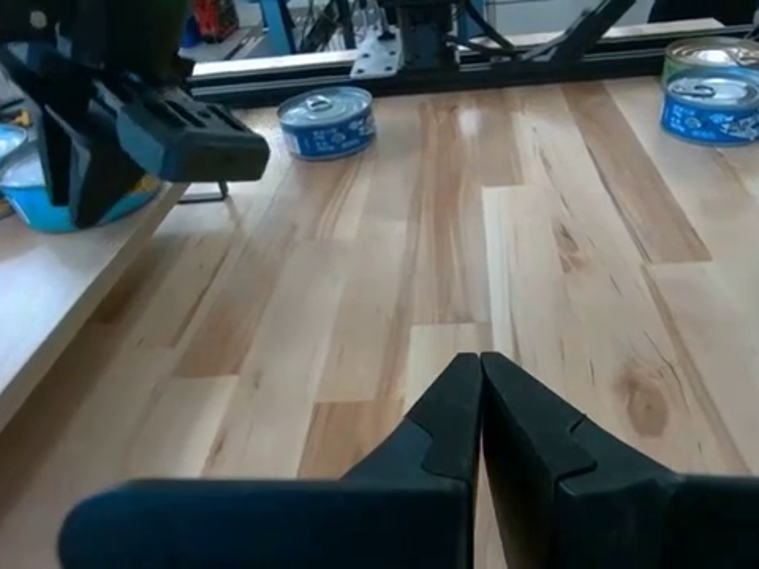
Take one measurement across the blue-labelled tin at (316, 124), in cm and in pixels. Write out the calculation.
Actual size ≈ 7.7 cm
Opposite edges: (283, 129), (373, 118)
Apparent size = √((373 − 283)² + (129 − 118)²) = 91 px
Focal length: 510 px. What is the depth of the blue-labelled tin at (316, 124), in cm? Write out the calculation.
Distance from the camera = focal length × actual size ÷ apparent size = 510 × 7.7 ÷ 91 = 43.2 cm
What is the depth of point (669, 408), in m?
0.225
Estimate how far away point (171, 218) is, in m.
0.392
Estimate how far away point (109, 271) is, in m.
0.277
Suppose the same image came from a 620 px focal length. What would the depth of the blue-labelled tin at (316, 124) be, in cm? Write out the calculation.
Distance from the camera = focal length × actual size ÷ apparent size = 620 × 7.7 ÷ 91 = 52.5 cm
